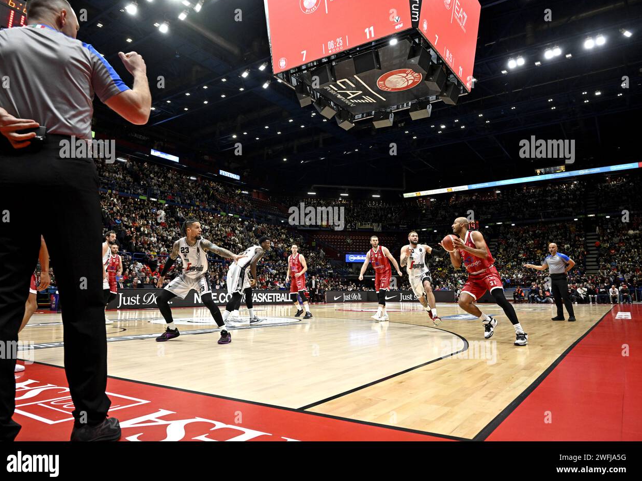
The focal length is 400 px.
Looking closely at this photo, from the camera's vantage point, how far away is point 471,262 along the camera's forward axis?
243 inches

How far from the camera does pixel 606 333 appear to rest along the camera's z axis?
702 centimetres

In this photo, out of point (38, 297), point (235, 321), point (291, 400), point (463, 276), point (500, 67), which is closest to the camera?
point (291, 400)

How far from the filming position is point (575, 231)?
3201 centimetres

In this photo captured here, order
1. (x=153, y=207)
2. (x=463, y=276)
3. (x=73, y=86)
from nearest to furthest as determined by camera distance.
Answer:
(x=73, y=86)
(x=153, y=207)
(x=463, y=276)

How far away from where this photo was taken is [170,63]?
18690mm

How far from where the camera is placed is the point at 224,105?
23.4 m

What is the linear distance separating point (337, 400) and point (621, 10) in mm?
18575

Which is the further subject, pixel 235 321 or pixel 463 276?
pixel 463 276

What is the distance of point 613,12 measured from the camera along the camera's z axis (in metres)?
14.8

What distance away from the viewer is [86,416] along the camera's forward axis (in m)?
1.65

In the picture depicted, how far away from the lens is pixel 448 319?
10.6m

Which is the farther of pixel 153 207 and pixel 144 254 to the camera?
pixel 153 207

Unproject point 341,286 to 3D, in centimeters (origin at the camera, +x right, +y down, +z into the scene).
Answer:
(167, 368, 3194)

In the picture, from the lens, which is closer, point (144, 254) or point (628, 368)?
point (628, 368)

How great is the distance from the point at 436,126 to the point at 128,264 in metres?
18.3

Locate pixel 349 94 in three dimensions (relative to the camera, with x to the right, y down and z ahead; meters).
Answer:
(0.69, -3.54, 9.68)

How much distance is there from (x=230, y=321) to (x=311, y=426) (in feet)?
24.6

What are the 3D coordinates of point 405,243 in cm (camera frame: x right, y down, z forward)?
(781, 29, 3675)

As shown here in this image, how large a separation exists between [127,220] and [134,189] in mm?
3605

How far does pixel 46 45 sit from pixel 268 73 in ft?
57.5

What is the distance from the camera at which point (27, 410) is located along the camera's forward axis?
7.79 feet

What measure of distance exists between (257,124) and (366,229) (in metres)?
16.5
